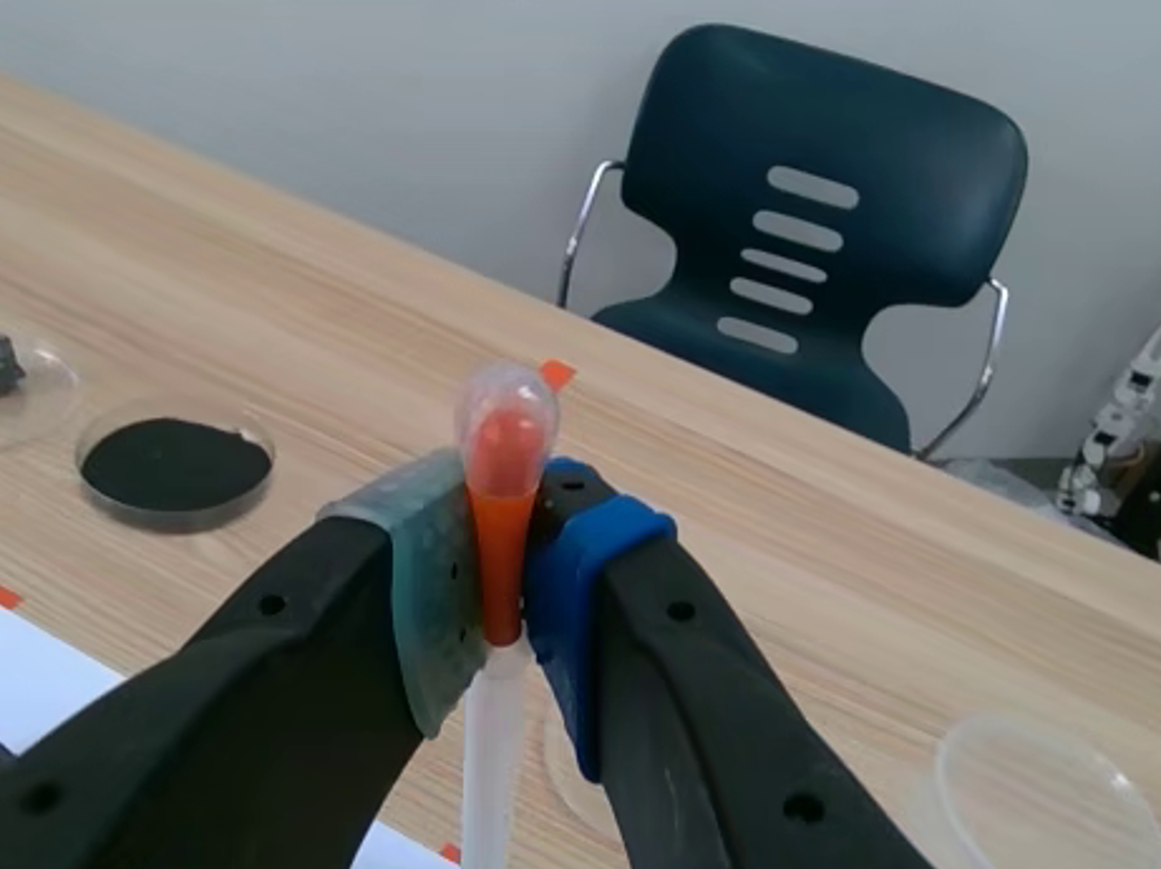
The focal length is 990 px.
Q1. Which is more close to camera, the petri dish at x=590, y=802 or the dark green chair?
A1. the petri dish

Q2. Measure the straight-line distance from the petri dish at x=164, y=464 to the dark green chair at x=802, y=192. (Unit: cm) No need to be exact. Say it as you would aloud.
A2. eighty-nine centimetres

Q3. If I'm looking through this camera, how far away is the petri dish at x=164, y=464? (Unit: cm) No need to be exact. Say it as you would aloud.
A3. forty-seven centimetres

